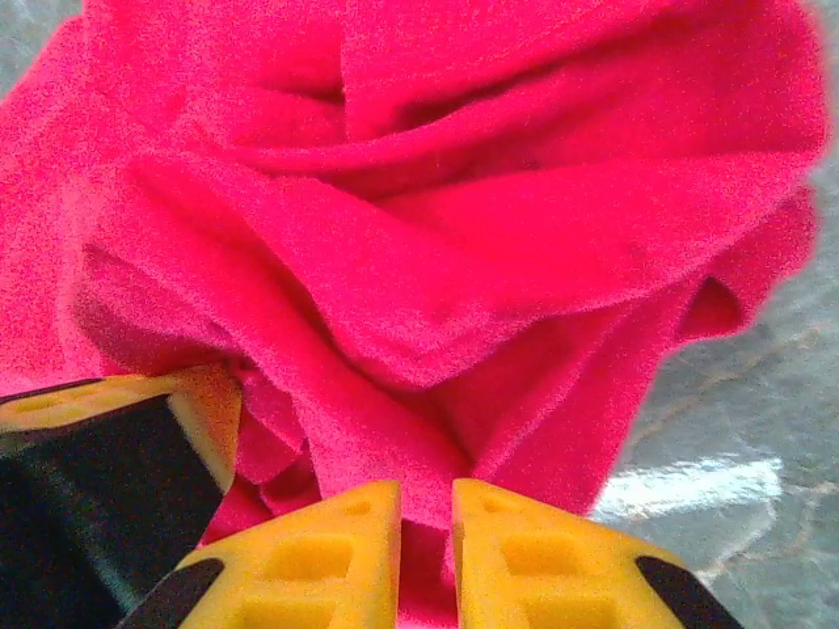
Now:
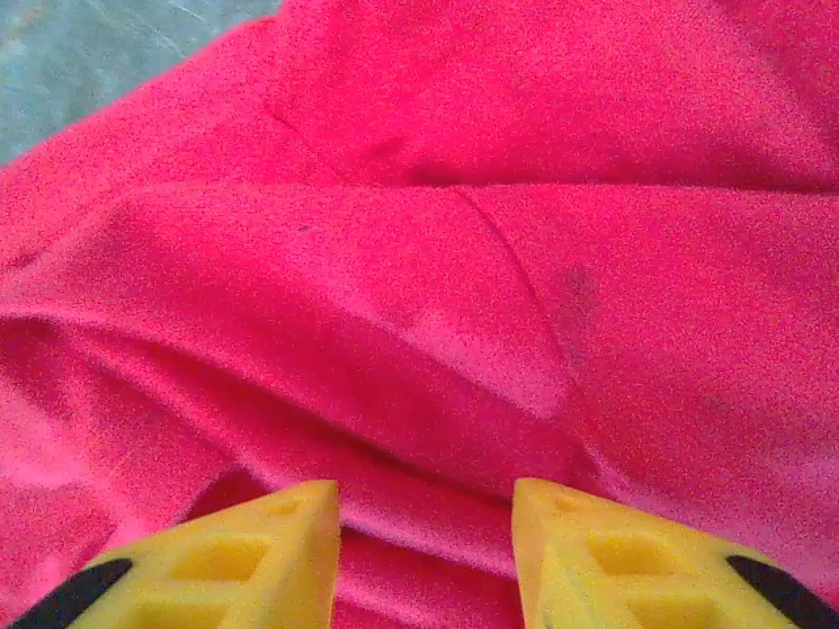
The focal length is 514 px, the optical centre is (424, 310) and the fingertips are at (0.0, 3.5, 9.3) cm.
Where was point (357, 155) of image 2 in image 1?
[154, 111]
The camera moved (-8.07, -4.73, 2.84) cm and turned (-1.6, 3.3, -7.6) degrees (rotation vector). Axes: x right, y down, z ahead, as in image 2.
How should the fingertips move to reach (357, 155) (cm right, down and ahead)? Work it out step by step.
Same point in image 1: (154, 111)
Lens distortion: small
Without the rotation = (154, 111) rotated by (1.6, -3.3, 7.6) degrees = (143, 50)
Disparity in x = 143 - 357 = -214 px
Pixels from centre = 143 - 424 = -281 px
Depth = (focal length * move right - pixels from centre * move ahead) / disparity = (514 * (-8.07) - (-281) * 2.84) / (-214) = (-4147.98 - (-798.04)) / (-214) = -3349.94 / (-214) = 15.7 cm
Right of the camera = (x - centre x) * depth / focal length = (357 - 424) * 15.7 / 514 = -2.0 cm
Down from the camera = (y - centre y) * depth / focal length = (155 - 310) * 15.7 / 514 = -4.7 cm
Offset = (right, down, depth) - fingertips = (-2.0, -4.7, 15.7) - (0.0, 3.5, 9.3) = (-2.0, -8.2, 6.4) cm
Between the fingers? no
